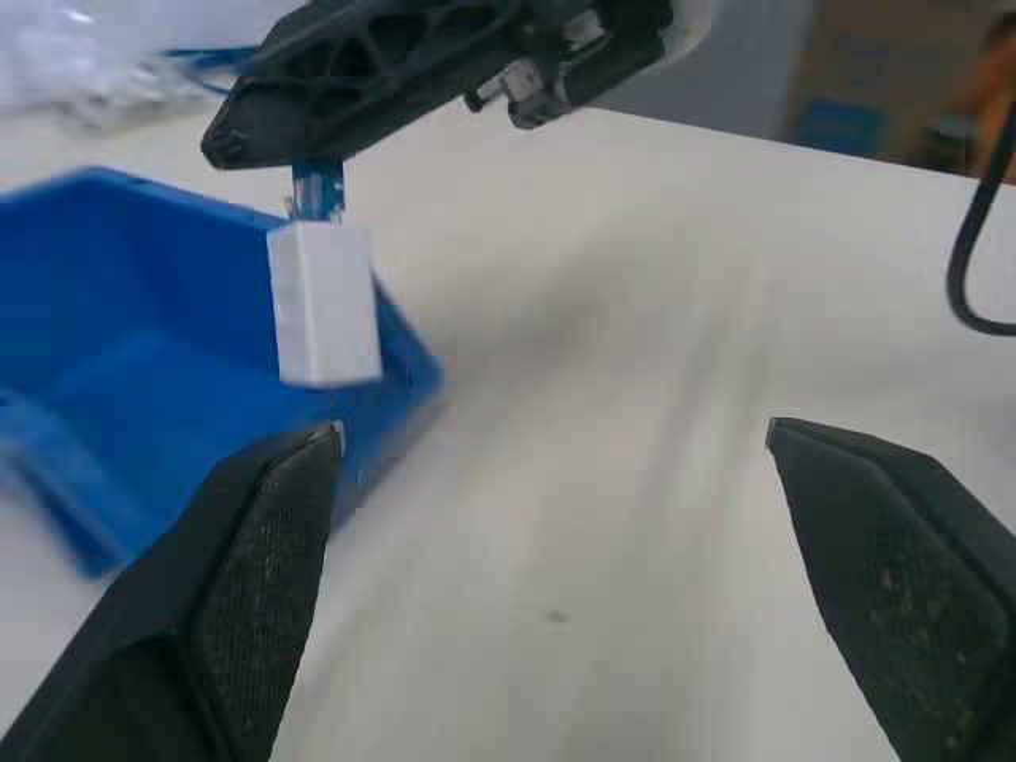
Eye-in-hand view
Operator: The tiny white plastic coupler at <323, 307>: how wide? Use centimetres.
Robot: 2.2 centimetres
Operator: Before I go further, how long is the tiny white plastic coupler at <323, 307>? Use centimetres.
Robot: 3.7 centimetres
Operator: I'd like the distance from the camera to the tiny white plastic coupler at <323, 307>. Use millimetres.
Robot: 139 millimetres
